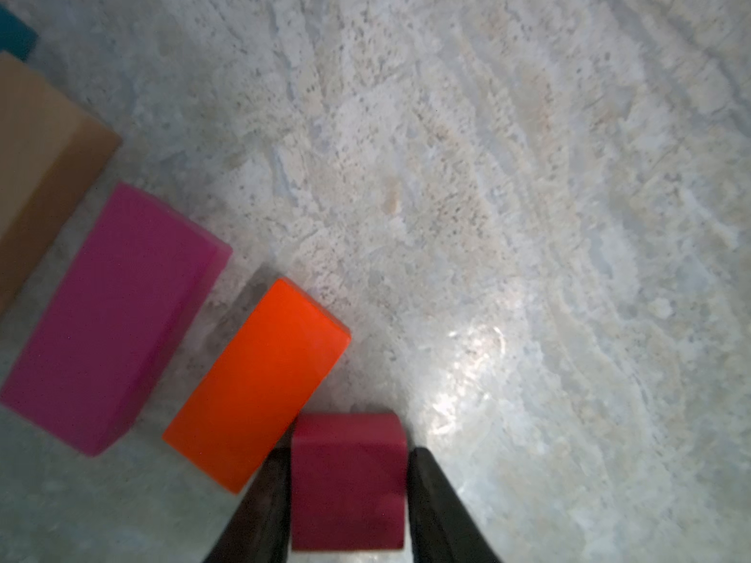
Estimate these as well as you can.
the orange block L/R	left
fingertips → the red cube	0.014 m
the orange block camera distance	0.082 m
